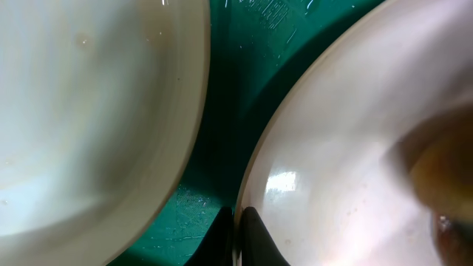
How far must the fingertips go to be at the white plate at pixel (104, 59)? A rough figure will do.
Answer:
3 in
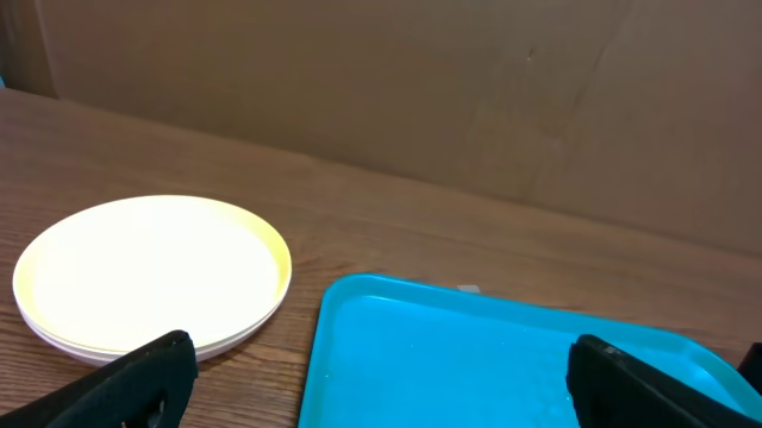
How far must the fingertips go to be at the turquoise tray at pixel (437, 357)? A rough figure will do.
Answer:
10 in
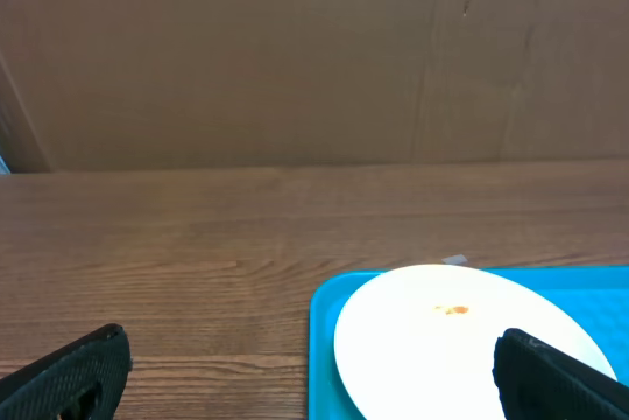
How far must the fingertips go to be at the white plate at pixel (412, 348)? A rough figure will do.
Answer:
9 in
